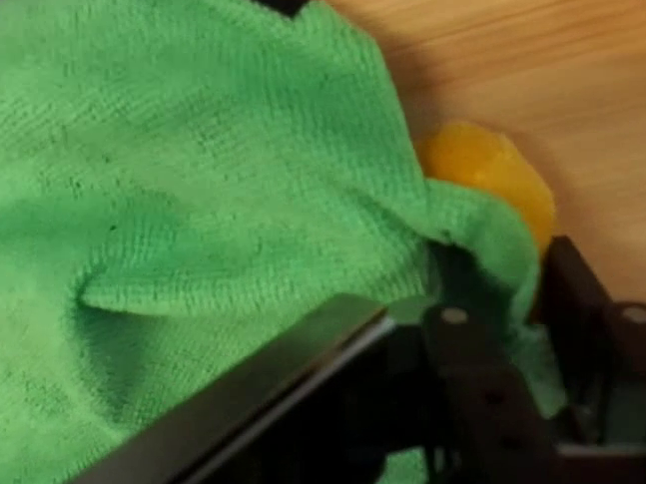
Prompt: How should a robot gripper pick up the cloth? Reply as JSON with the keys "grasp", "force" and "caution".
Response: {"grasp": "pinch a raised fold or edge", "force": "gentle but firm", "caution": "lift slowly so the object beside it isn't dragged along"}

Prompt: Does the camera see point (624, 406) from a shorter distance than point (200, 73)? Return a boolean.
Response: true

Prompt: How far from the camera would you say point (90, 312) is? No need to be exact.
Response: 22 centimeters

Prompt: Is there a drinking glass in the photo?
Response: No, there is no drinking glass in view.

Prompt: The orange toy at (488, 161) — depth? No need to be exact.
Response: 17 centimeters

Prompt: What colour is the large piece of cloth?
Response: Green

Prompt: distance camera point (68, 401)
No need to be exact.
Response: 24 centimeters

